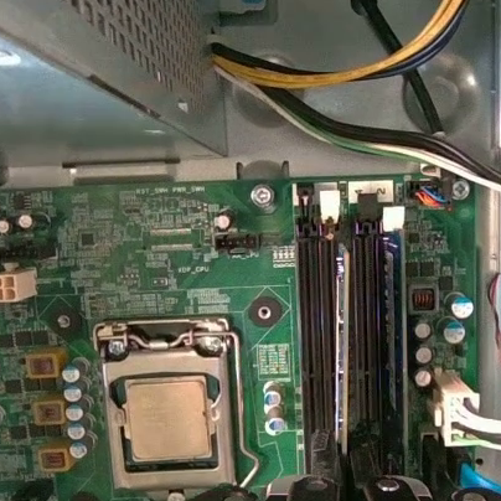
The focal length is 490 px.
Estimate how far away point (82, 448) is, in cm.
18.3
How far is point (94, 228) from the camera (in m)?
0.180
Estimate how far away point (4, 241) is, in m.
0.178
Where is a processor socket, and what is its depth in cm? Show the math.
Position in the image: (168, 416)
Edge pixels: (126, 421), (210, 417)
Apparent span = √((210 - 126)² + (421 - 417)²) = 84 px
True span ≈ 3.1 cm
Distance = focal length × true span / apparent span = 490 × 3.1 / 84 = 18.1 cm
